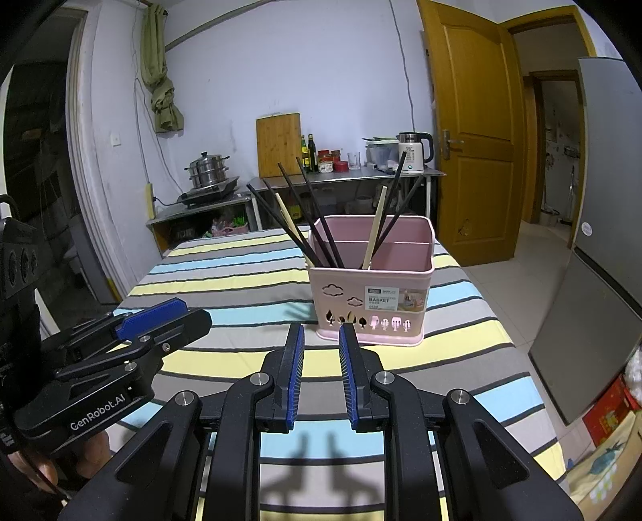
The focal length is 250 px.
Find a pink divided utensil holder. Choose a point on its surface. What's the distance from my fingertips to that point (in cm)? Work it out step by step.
Where the fingertips would meet: at (320, 336), depth ≈ 12.9 cm
Pink divided utensil holder: at (384, 299), depth ≈ 27.4 cm
Forward = object depth - fingertip depth = 27.4 - 12.9 = 14.5 cm
Right of the fingertips ≈ 7.4 cm
Down from the fingertips ≈ -0.1 cm
Distance = √(forward² + right² + down²) = √(14.5² + 7.4² + (-0.1)²) = 16.3 cm
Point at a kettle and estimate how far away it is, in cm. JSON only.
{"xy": [411, 143], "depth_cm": 115.6}
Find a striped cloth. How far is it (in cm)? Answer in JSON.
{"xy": [319, 471], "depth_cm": 17.2}
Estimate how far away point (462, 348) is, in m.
0.268
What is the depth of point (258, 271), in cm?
51.4
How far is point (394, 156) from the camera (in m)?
1.391
